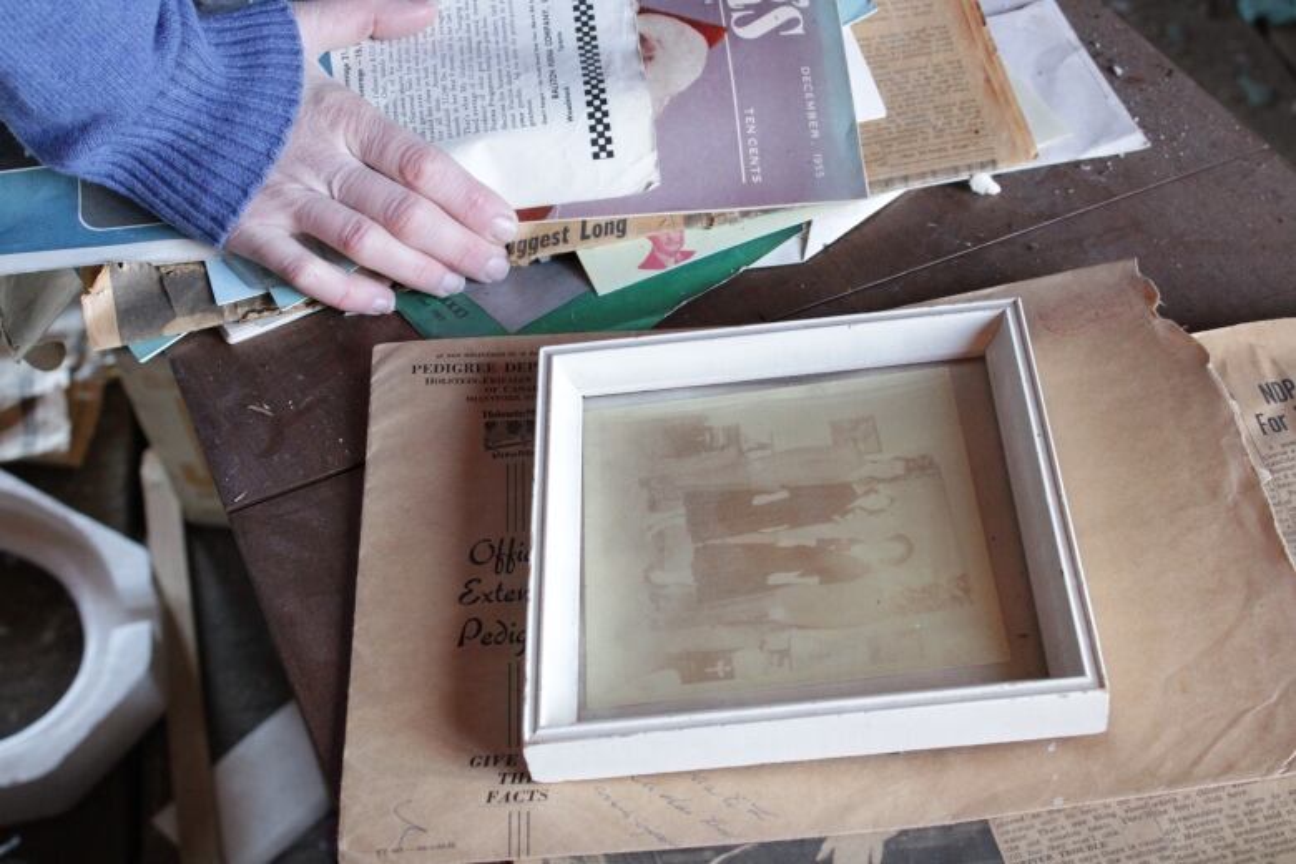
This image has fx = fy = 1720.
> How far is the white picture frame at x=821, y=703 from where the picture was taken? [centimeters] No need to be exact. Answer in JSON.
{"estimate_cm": 66}
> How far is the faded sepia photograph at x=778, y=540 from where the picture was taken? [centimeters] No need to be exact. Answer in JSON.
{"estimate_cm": 72}
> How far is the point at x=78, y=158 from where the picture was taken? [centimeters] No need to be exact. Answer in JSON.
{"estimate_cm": 78}
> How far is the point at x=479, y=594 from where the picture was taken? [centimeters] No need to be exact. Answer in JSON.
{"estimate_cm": 73}
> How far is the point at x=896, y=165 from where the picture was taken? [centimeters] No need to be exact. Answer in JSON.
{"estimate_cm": 83}
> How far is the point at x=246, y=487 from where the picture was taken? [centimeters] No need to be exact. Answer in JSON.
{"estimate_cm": 78}
